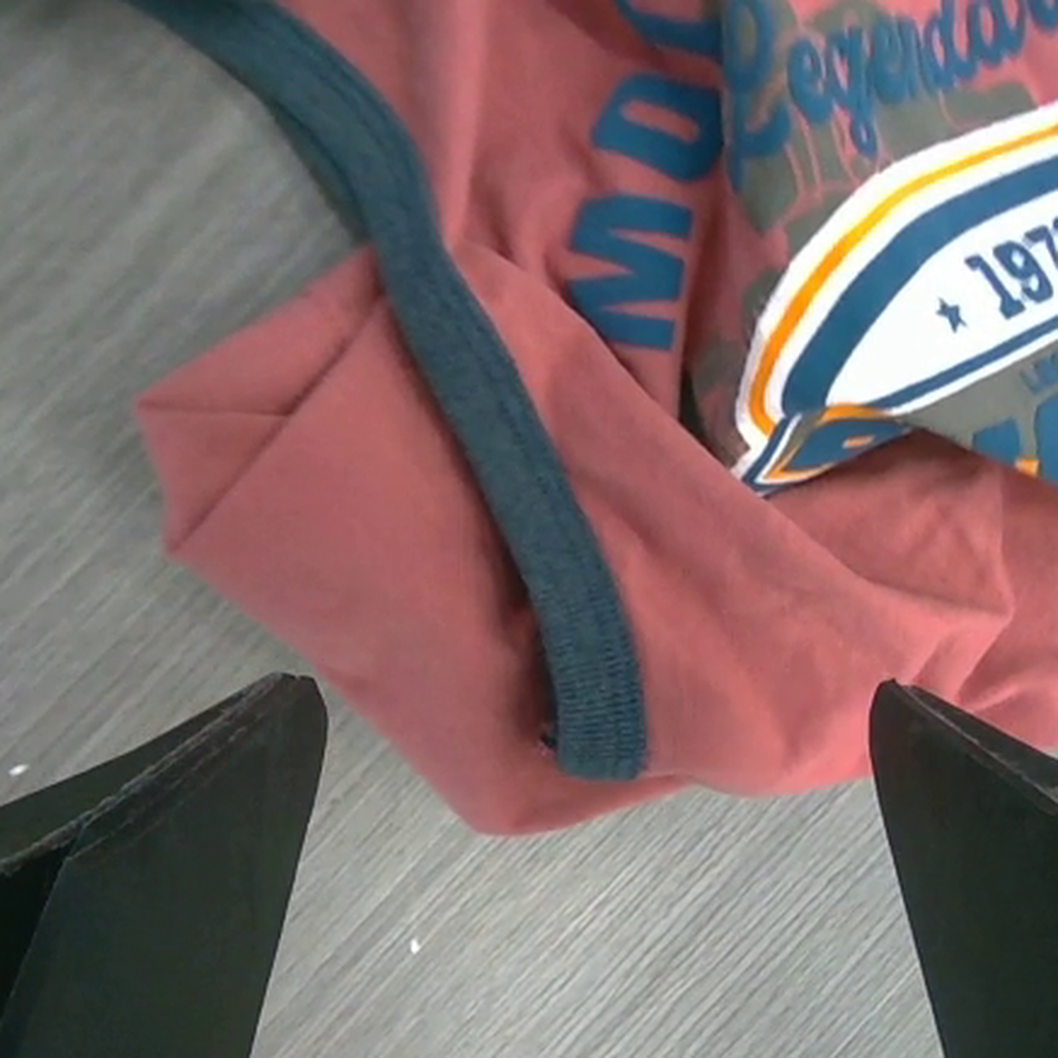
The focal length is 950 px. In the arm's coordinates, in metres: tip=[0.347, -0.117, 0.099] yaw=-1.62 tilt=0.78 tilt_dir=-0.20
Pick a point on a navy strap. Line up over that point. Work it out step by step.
Navy strap: at (337, 119)
Going straight down, the gripper lands at: (569, 659)
Error right in the picture ≈ -0.044 m
Error up in the picture ≈ 0.108 m
Picture right, in the arm's axes = (cos(yaw), sin(yaw)) = (cos(-1.62), sin(-1.62)) = (-0.049, -0.999)
Picture up, in the arm's axes = (-sin(yaw), cos(yaw)) = (0.999, -0.049)
Move = error right × picture right + error up × picture up = -0.044 × (-0.049, -0.999) + 0.108 × (0.999, -0.049) = (0.110, 0.039) m
Goal = tip + move = (0.347, -0.117) + (0.110, 0.039) = (0.457, -0.078) m
Distance to move = √(0.110² + 0.039²) = 0.117 m
Lined up before the move (within 0.02 m)? 0.117 ≥ 0.02, so no
